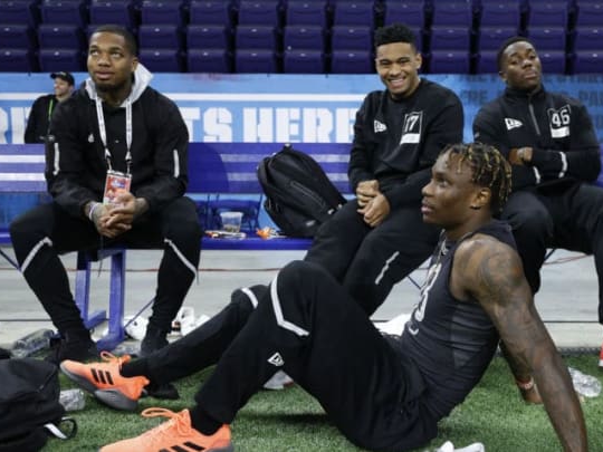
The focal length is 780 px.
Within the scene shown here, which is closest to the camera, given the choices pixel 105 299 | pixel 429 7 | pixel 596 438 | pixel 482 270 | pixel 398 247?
pixel 482 270

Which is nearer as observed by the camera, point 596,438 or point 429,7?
point 596,438

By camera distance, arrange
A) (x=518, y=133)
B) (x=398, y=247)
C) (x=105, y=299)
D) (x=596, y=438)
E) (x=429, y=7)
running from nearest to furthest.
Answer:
(x=596, y=438), (x=398, y=247), (x=518, y=133), (x=105, y=299), (x=429, y=7)

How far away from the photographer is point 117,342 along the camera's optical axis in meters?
3.72

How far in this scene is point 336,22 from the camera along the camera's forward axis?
989 centimetres

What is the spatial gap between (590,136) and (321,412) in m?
1.97

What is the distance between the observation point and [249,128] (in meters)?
8.08

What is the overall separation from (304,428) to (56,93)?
5.80 metres

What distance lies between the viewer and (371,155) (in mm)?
3660

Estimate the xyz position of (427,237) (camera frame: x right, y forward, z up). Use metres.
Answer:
(0.51, 3.16, -0.05)

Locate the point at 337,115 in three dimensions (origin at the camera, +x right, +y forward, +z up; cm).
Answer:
(38, 810, 115)

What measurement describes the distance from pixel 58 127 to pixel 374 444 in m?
2.12

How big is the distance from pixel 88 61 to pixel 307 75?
15.9 ft

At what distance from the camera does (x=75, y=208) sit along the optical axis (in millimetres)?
3299

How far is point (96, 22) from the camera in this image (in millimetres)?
9954

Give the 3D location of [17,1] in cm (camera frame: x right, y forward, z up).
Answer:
(-358, 997, 283)

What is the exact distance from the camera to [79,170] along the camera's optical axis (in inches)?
138

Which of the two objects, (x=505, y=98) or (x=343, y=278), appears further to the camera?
(x=505, y=98)

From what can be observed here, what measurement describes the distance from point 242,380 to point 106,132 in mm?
1827

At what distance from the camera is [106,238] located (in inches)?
136

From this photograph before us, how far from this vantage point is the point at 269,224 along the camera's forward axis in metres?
8.24

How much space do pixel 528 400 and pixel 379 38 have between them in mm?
1775

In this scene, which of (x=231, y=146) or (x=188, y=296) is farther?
(x=188, y=296)
